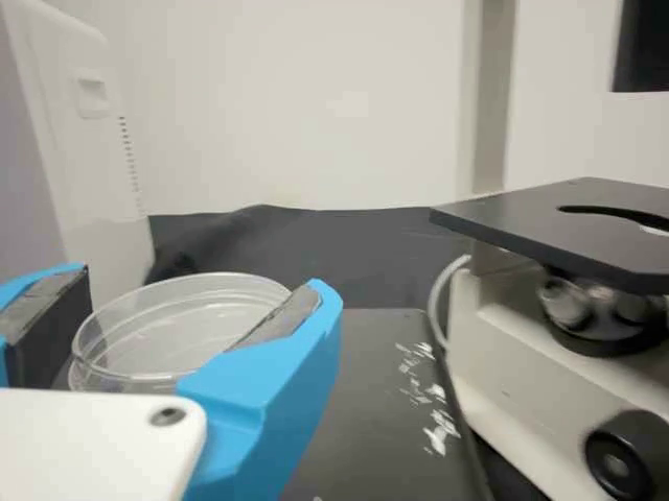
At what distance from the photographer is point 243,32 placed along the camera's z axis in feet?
3.376

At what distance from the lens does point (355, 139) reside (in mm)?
1059

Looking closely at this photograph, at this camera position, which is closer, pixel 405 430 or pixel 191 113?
pixel 405 430

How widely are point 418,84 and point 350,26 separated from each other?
0.190 metres

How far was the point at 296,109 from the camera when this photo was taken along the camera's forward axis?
1062 mm

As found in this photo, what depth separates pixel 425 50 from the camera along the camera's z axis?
96.9cm

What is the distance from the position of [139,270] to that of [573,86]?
871 mm

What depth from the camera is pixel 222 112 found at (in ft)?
3.608

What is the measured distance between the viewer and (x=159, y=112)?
1.130 m

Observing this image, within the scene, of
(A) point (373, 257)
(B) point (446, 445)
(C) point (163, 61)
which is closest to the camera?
(B) point (446, 445)

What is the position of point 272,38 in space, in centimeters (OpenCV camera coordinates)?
(-14.0, -47.1, 102.0)

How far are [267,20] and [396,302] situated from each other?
0.749 m

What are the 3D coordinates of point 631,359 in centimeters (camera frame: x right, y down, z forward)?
(17.9, 6.6, 27.7)

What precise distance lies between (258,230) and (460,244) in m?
0.410

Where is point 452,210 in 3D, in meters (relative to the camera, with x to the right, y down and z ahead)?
(0.086, -0.029, 0.334)

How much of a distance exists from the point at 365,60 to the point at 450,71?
183 mm

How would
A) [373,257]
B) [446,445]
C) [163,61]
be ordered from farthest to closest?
[163,61]
[373,257]
[446,445]

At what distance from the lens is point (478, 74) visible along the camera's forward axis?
366mm

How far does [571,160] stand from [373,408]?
906 millimetres

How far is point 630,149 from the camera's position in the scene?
92.7 centimetres

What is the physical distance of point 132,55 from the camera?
109.4cm

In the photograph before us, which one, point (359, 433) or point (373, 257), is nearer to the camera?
point (359, 433)

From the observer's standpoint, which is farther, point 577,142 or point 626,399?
point 577,142
